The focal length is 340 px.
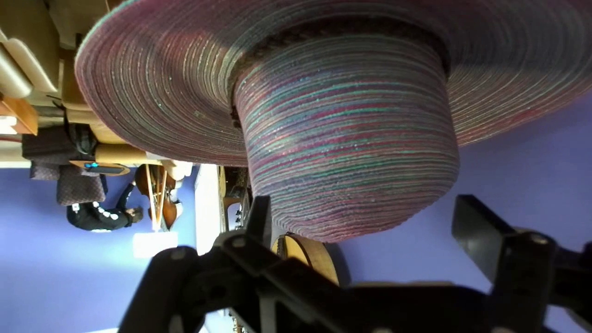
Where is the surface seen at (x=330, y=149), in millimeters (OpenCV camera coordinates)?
(18, -11, 188)

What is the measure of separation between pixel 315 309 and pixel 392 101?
138 millimetres

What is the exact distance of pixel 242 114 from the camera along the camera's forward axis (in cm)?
23.4

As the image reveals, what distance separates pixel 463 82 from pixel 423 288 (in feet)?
0.744

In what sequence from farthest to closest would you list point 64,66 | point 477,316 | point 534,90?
point 64,66
point 534,90
point 477,316

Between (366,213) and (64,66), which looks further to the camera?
(64,66)

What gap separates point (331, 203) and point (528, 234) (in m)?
0.102

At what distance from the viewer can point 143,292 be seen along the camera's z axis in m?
0.090

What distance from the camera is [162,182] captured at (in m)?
3.983

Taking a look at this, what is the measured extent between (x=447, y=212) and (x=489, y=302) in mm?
485

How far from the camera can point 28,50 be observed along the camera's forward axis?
173.1 centimetres

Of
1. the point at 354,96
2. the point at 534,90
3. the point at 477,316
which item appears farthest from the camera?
the point at 534,90

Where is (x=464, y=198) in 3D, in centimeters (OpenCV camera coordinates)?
(7.4, 1.3, 15.1)

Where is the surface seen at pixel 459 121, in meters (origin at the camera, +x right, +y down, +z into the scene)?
(0.156, -0.046, 0.331)

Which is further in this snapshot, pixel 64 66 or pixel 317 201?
pixel 64 66

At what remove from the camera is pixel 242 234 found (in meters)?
0.119

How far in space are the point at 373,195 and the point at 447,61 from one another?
119 mm

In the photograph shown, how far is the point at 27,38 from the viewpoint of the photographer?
1.732m

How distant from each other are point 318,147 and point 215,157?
0.693ft

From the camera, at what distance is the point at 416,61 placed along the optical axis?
200 millimetres

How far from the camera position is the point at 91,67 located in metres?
0.177

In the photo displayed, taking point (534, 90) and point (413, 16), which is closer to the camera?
point (413, 16)

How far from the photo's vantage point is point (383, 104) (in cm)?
18.6
